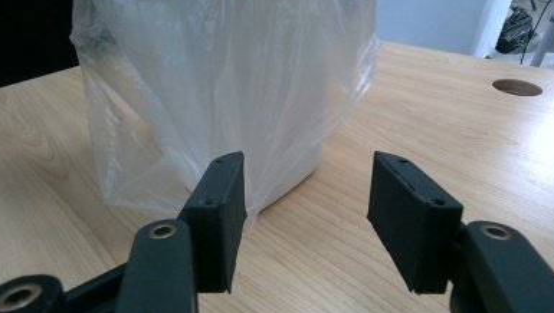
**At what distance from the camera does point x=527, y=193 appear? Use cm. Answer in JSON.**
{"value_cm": 22.3}

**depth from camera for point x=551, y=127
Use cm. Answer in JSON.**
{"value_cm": 29.2}

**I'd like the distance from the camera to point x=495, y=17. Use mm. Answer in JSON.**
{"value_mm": 1707}

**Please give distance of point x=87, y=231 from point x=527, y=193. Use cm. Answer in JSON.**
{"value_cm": 31.4}

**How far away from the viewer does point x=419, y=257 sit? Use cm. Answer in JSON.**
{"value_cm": 7.4}

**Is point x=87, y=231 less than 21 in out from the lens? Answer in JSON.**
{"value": true}

